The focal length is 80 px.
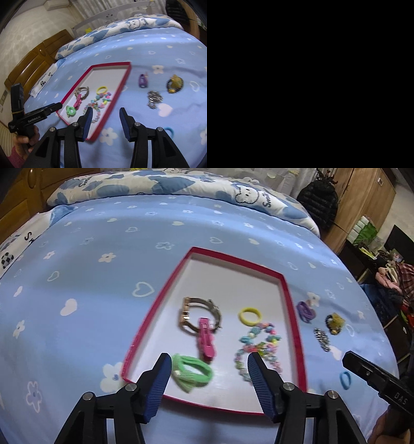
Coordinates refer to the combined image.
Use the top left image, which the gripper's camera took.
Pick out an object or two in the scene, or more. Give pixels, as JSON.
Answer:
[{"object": "green tie", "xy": [70, 111]}, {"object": "chain", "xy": [154, 98]}, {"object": "purple tie", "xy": [143, 81]}]

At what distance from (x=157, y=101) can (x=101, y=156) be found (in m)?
0.182

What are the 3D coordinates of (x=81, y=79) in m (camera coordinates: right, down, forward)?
(-0.111, -0.046, 0.363)

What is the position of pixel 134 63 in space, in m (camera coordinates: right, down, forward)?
(0.125, -0.108, 0.307)

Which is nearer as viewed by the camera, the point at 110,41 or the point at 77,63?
the point at 77,63

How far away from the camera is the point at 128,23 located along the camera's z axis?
674mm

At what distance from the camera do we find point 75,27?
1371mm

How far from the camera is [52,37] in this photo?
1110 millimetres

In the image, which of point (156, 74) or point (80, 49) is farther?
point (80, 49)

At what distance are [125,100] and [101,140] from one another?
0.398ft

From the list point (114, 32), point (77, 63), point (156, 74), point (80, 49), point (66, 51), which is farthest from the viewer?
point (66, 51)

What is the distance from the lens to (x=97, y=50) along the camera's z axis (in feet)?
2.012

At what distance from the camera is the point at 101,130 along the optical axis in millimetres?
171

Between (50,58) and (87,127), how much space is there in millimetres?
1538

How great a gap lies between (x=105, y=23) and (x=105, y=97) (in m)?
1.611

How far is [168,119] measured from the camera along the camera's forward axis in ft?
0.392

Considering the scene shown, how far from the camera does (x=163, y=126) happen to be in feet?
0.380

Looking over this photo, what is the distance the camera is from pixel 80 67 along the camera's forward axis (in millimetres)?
521
